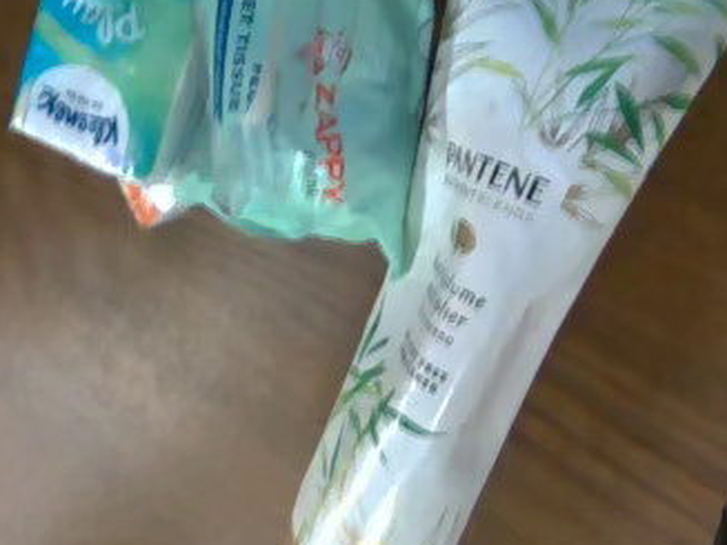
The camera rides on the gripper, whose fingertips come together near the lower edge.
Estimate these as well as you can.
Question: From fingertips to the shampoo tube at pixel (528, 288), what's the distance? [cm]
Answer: about 9 cm

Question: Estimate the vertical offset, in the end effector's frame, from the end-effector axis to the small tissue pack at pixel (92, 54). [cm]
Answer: up by 4 cm

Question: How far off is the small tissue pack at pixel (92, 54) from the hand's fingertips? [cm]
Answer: about 16 cm

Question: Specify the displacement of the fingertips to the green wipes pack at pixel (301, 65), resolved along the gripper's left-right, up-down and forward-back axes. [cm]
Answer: left by 1 cm / up by 4 cm / forward by 11 cm

